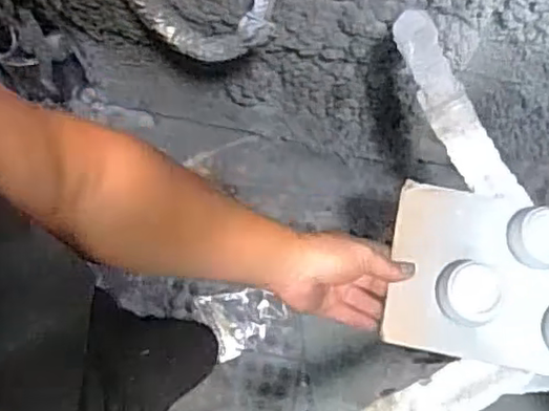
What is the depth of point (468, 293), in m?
0.641
